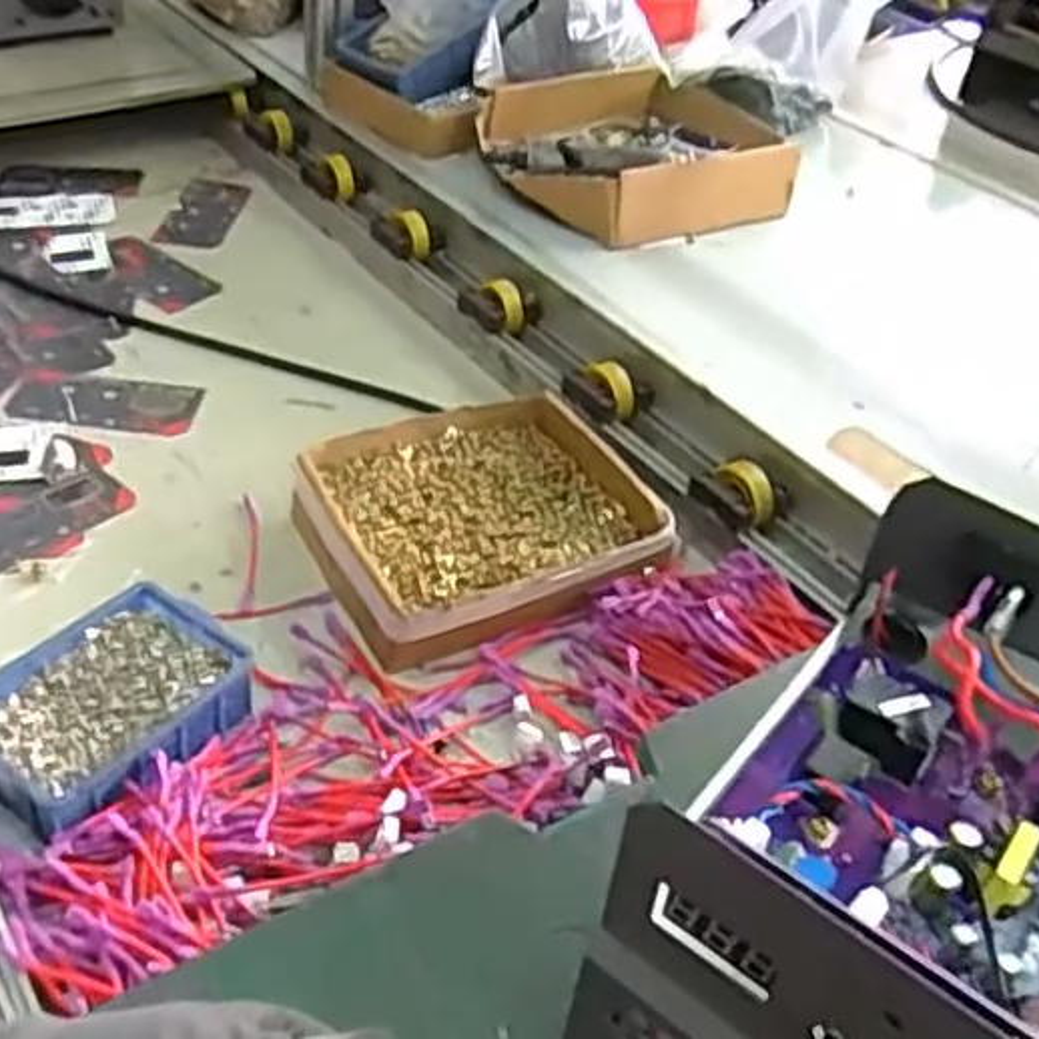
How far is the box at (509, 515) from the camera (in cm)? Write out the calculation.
Edges: (322, 579), (627, 464)
True size ≈ 22.7 cm
Size in pixels = sqrt((627 - 322)^2 + (579 - 464)^2) = 326 px
Focal length ≈ 1180 px
Depth = focal length * true size / size in pixels = 1180 * 22.7 / 326 = 82.2 cm
